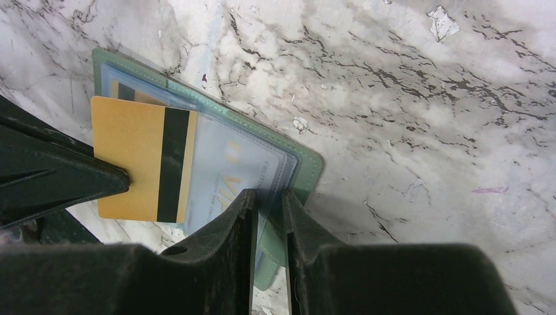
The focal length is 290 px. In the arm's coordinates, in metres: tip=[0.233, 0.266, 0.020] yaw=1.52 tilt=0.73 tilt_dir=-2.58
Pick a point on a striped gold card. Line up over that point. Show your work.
Striped gold card: at (143, 132)
Where the gripper would land: (273, 192)
Error right in the picture: about -0.074 m
Error up in the picture: about 0.030 m
Picture right, in the arm's axes = (cos(yaw), sin(yaw)) = (cos(1.52), sin(1.52)) = (0.051, 0.999)
Picture up, in the arm's axes = (-sin(yaw), cos(yaw)) = (-0.999, 0.051)
Move = error right * picture right + error up * picture up = -0.074 * (0.051, 0.999) + 0.030 * (-0.999, 0.051) = (-0.034, -0.072) m
Target = tip + move = (0.233, 0.266) + (-0.034, -0.072) = (0.199, 0.194) m
Distance to move = sqrt((-0.034)^2 + (-0.072)^2) = 0.080 m
Already lined up (within 0.02 m)? 0.080 >= 0.02, so no
